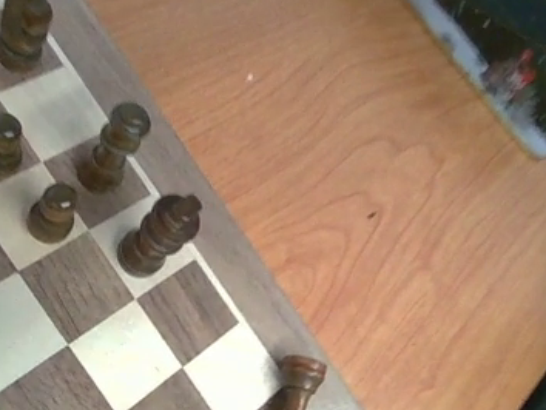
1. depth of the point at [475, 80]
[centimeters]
39.3 cm
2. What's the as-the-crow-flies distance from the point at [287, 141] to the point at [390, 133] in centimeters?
7.0 cm
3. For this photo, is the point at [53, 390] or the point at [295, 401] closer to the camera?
the point at [53, 390]
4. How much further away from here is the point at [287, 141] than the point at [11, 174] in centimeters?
9.8 cm
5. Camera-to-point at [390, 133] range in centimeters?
34.7 cm
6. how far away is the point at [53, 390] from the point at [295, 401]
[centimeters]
8.9 cm
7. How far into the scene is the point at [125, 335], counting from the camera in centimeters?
21.2 cm
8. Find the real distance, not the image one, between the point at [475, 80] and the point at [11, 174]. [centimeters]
29.3 cm
